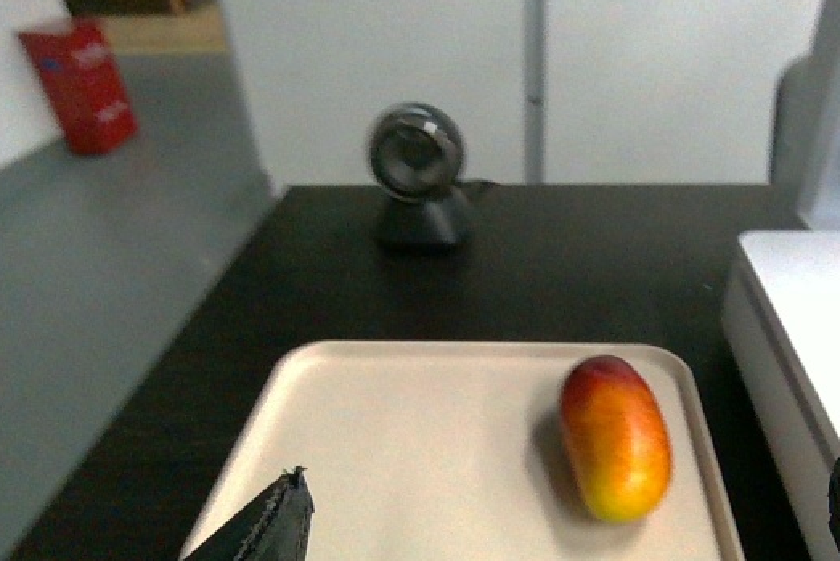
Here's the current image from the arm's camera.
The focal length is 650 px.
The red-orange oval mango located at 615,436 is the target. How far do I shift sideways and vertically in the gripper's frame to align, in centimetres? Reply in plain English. To center the red-orange oval mango located at 615,436 on the tool axis, the gripper moves 5 cm right and 16 cm down.
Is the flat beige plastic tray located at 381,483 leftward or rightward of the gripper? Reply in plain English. Horizontally, the flat beige plastic tray located at 381,483 is offset from the gripper to the left.
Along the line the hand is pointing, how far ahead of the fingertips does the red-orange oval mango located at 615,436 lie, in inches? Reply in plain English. Only counting the approach direction, the red-orange oval mango located at 615,436 is forward of the fingertip plane by 8 in.
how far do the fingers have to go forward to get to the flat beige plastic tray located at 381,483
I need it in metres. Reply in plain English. Along the tool axis, the flat beige plastic tray located at 381,483 sits beyond the tool tip by 0.22 m.
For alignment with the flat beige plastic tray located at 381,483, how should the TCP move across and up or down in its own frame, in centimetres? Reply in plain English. The sideways and vertical offset from the gripper's axis to the flat beige plastic tray located at 381,483 is 9 cm left and 21 cm down.
